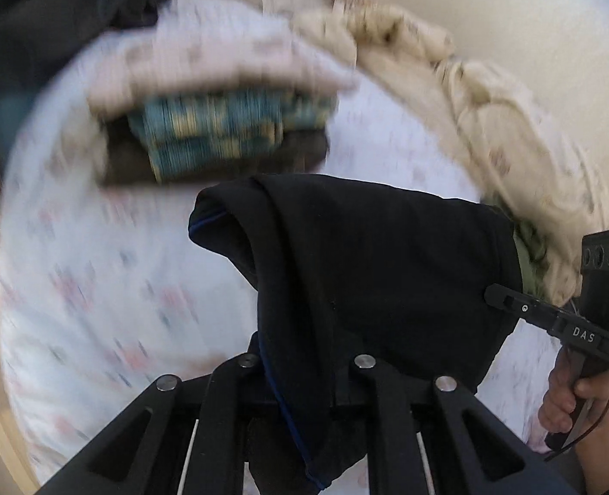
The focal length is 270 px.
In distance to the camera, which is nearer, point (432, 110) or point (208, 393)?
point (208, 393)

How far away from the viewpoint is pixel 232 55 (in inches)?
9.79

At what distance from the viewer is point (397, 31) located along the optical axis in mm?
643

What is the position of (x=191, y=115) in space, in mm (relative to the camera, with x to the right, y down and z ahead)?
(-113, -131, 225)

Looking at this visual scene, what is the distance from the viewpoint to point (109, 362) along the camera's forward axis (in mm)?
164

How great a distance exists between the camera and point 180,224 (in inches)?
10.38

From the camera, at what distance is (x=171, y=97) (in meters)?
0.214

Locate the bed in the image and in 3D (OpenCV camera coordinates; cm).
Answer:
(87,289), at (-20.1, 4.0, 18.3)

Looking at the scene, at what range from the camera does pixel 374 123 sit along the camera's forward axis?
52.7 centimetres

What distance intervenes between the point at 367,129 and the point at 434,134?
30.8 centimetres

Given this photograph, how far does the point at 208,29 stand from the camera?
543 millimetres

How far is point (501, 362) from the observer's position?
1.105 ft

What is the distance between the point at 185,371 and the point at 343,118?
0.493 metres

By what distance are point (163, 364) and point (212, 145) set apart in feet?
0.704

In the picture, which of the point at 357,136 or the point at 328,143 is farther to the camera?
the point at 357,136

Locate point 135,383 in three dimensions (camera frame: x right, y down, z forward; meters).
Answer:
(-0.142, 0.115, 0.168)

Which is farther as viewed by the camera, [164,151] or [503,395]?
[503,395]

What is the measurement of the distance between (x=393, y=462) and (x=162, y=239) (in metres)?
0.269
